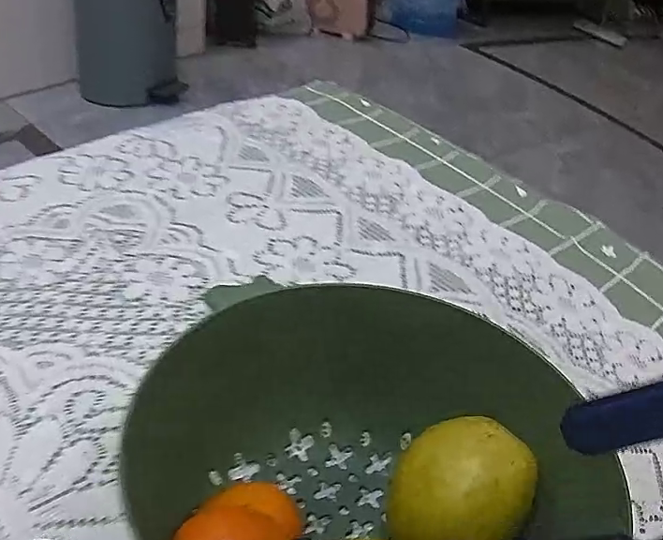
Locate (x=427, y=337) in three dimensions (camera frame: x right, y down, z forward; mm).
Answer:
(46, 30, 328)

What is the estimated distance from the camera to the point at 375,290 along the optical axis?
1.065 ft

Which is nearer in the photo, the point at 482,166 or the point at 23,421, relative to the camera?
the point at 23,421

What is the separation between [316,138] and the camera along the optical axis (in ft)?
2.101

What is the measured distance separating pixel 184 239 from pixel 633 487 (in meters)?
0.331

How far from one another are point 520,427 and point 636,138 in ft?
6.688

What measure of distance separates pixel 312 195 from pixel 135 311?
19.3 centimetres

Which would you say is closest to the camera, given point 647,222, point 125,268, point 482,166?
point 125,268

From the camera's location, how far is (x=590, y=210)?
5.187ft

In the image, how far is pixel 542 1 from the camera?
9.706ft

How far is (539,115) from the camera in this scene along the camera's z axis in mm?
2016

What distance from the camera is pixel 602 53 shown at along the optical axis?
9.506 feet

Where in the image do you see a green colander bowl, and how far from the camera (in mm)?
(309, 365), 330 mm

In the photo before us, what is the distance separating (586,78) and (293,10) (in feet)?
3.708

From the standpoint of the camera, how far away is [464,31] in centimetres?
261.8

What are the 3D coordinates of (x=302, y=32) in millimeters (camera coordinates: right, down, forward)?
(-65, -791, 2243)

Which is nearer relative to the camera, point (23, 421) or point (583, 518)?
point (583, 518)

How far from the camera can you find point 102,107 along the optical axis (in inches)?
64.26
